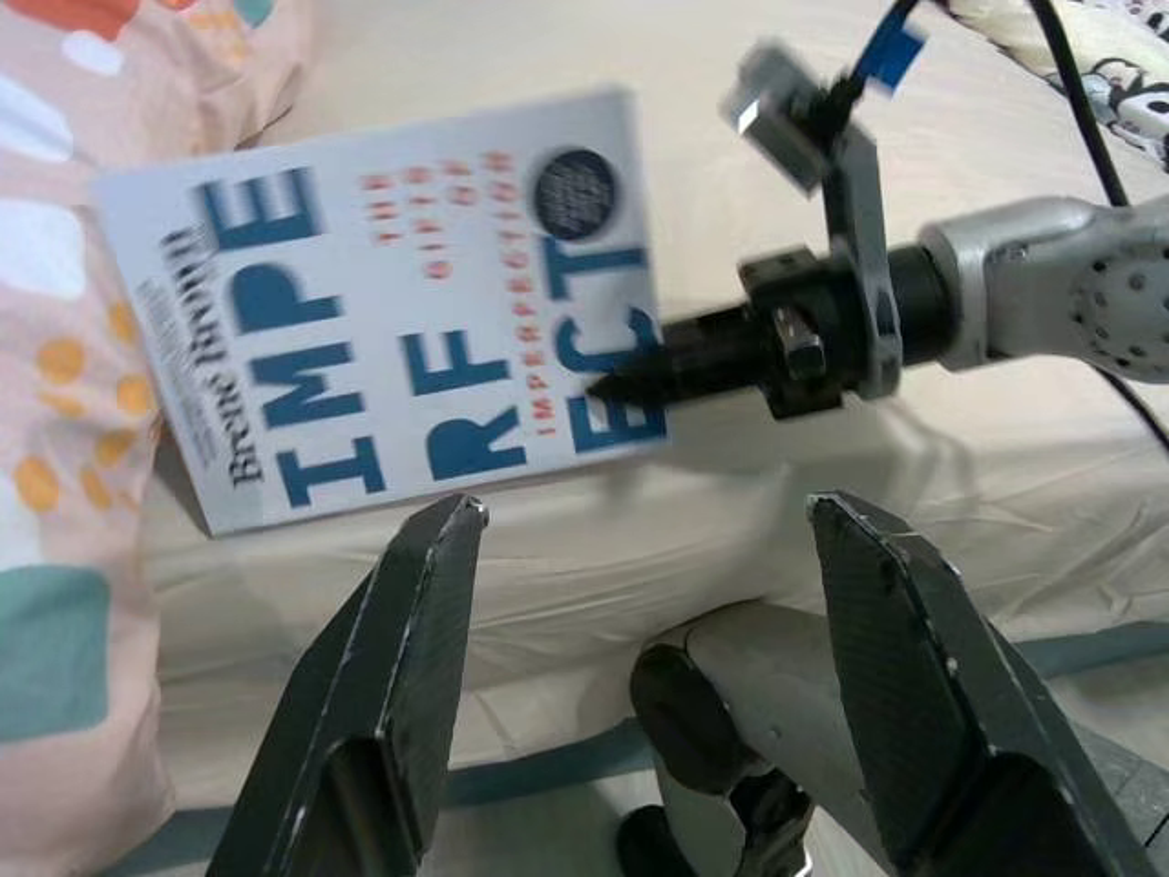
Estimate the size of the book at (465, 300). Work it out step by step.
True size ≈ 19.0 cm
Opposite edges: (150, 356), (649, 268)
Size in the image = √((649 - 150)² + (356 - 268)²) = 507 px
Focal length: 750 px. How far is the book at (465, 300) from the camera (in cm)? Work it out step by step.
Depth = focal length · true size / size in the image = 750 · 19.0 / 507 = 28.1 cm
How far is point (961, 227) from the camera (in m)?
0.280
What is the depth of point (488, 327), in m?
0.293
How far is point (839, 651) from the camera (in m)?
0.099
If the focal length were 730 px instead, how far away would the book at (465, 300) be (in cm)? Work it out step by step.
Depth = focal length · true size / size in the image = 730 · 19.0 / 507 = 27.4 cm
